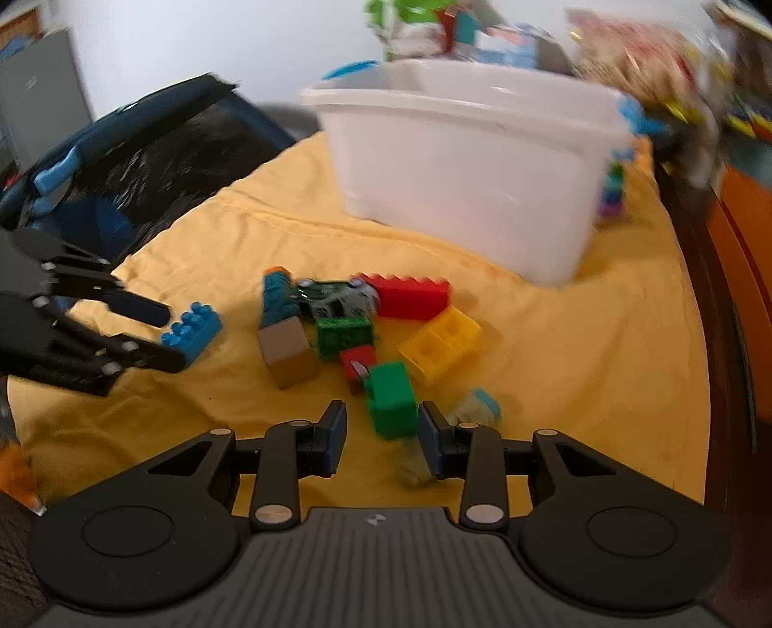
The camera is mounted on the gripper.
Prompt: Would a sticker reading 'bigger of the pair' be misplaced if it went on the white tub at (462, 183) rather than the green block at (390, 399)?
Response: No.

Prompt: Which would more easily pass through a narrow gap, the green block at (390, 399) or the white tub at (462, 183)?
Response: The green block.

